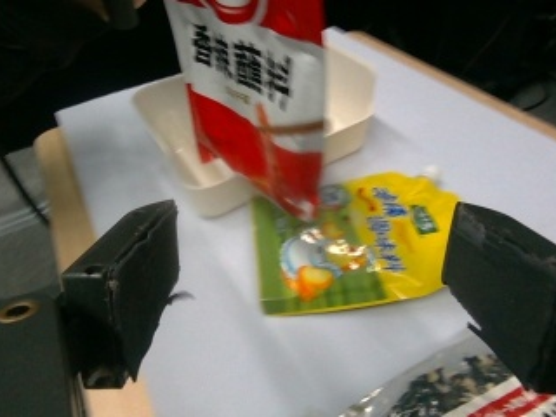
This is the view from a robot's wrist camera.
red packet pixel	(254, 96)
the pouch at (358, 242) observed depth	32.5 centimetres.
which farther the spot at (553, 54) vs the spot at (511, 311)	The spot at (553, 54).
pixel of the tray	(350, 96)
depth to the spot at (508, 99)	162.9 centimetres.
